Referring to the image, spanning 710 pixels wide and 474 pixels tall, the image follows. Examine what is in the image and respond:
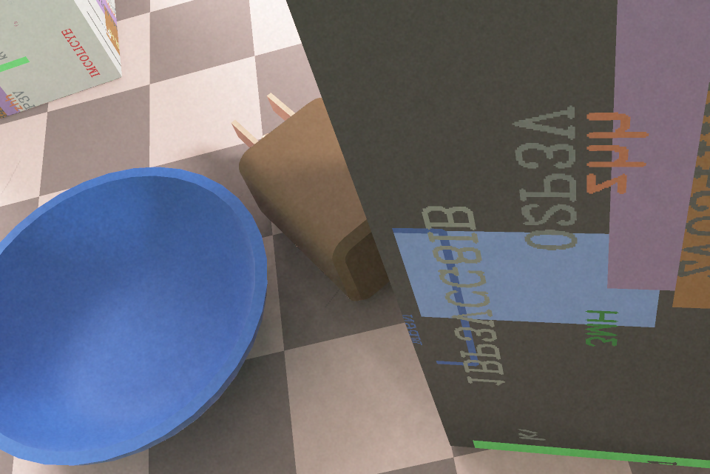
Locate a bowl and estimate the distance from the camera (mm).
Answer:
(124,313), 233 mm

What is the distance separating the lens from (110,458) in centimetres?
18.8

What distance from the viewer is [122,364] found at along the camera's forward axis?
8.83 inches

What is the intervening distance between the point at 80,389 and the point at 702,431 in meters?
0.149

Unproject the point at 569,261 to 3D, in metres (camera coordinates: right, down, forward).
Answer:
(0.031, 0.004, 0.123)

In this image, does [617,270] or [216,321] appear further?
[216,321]

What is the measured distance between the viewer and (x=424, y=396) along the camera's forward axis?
20.5 centimetres

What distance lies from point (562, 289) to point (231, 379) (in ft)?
0.303

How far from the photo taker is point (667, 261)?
0.118 metres

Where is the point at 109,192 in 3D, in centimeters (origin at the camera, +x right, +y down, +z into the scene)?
(-6.7, -1.2, 23.6)

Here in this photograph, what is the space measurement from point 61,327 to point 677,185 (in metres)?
0.178

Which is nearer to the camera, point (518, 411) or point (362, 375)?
point (518, 411)

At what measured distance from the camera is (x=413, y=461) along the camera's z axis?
197mm

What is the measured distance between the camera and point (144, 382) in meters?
0.220

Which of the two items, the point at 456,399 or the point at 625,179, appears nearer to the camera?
the point at 625,179

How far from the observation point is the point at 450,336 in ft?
0.490

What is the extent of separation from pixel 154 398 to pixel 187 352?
14mm

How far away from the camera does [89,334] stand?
232 millimetres
